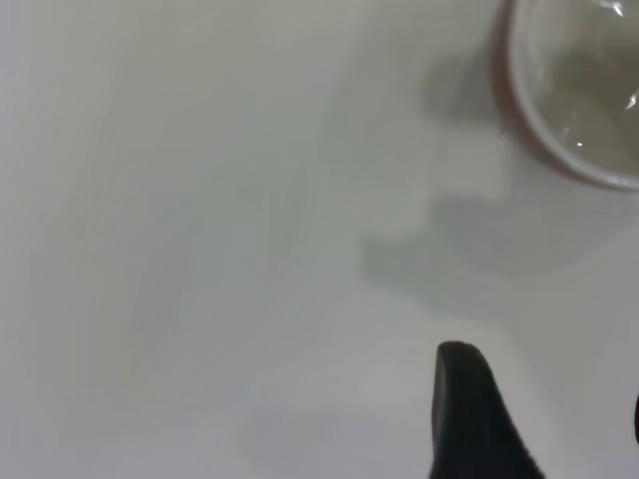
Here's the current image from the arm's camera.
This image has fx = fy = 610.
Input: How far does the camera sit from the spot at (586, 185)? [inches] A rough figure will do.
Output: 10
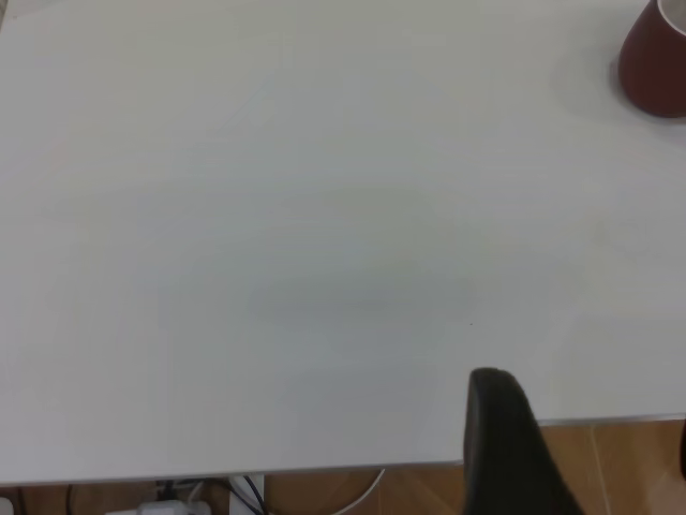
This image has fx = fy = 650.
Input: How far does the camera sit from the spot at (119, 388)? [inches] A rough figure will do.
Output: 18
